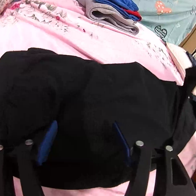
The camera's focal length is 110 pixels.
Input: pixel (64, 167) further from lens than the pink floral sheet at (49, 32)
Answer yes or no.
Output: no
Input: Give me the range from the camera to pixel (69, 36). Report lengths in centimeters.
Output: 21.4 centimetres
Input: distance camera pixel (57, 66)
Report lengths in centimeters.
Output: 11.6 centimetres
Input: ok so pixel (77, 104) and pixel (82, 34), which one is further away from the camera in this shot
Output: pixel (82, 34)
